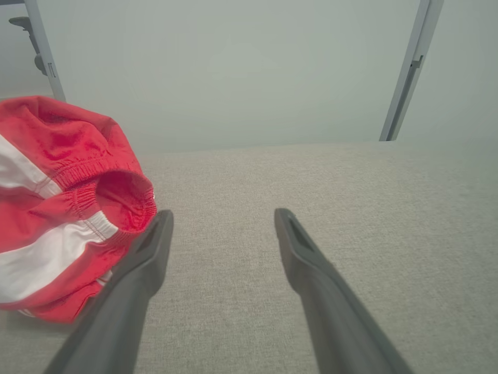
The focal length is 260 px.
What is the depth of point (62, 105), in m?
0.23
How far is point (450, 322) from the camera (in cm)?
19.3
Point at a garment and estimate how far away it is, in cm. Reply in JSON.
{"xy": [56, 222], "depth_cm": 18.9}
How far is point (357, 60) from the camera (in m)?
0.68
